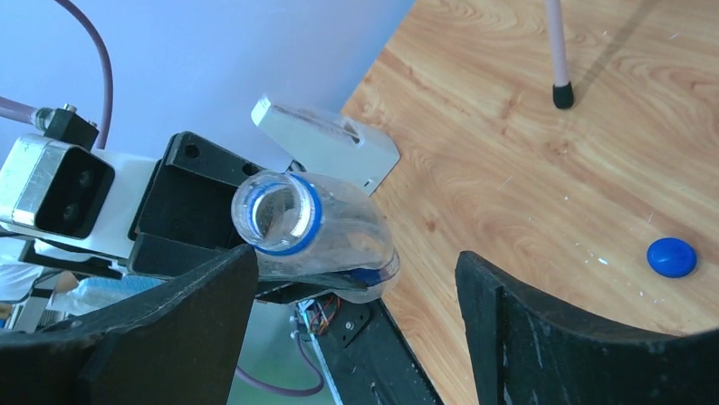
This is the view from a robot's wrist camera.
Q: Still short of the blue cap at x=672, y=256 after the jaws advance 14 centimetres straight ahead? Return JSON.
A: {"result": false}
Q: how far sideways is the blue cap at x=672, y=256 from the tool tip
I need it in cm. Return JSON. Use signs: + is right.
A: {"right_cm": 23.4}
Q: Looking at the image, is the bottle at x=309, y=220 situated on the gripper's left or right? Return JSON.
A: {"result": "left"}
